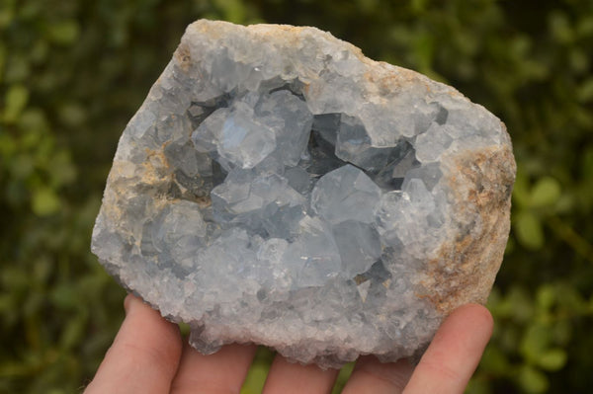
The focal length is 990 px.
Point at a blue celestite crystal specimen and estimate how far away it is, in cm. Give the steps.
Location: (305, 196)
Opposite edges: (113, 172), (507, 222)
Apparent size = sqrt((507 - 113)**2 + (222 - 172)**2) = 397 px
Real size ~ 12.3 cm
Distance = focal length * real size / apparent size = 990 * 12.3 / 397 = 30.7 cm
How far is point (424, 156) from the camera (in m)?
0.299
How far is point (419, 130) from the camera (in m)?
0.303
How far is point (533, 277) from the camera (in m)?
0.431
